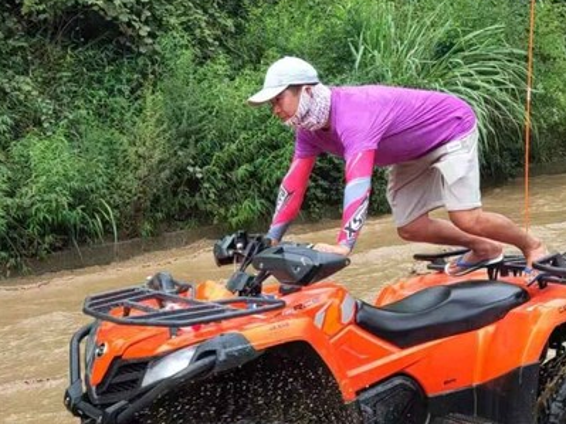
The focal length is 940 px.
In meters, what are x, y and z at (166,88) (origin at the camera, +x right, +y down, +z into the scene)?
(-1.50, -1.59, 12.43)

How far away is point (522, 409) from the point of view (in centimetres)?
369

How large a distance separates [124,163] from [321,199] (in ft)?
9.25

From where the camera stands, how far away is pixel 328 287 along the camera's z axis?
11.3ft

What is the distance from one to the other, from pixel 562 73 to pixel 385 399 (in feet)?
43.6

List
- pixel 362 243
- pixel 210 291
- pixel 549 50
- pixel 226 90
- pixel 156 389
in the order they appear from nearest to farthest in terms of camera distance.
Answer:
pixel 156 389 → pixel 210 291 → pixel 362 243 → pixel 226 90 → pixel 549 50

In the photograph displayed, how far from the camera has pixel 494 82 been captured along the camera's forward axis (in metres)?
13.8

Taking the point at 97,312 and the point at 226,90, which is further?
the point at 226,90

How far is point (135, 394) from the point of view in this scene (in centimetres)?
295

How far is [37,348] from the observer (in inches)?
275

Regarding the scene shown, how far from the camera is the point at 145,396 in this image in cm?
290

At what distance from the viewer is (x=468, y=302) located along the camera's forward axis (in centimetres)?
371

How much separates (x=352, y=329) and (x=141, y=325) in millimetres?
814

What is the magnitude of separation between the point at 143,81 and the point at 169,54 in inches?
20.8

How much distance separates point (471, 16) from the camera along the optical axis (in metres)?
14.5

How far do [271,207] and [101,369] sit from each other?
8.90m

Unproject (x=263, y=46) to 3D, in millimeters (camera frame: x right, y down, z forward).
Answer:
(-303, -2589, 14997)

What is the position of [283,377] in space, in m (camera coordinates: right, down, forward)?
(0.00, 0.58, 3.25)

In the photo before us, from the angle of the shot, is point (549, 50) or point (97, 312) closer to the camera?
point (97, 312)

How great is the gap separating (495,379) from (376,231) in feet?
25.3

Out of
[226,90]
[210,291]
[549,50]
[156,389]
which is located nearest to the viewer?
[156,389]

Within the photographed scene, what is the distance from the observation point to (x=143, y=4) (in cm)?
1406

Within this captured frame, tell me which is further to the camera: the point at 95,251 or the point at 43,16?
the point at 43,16
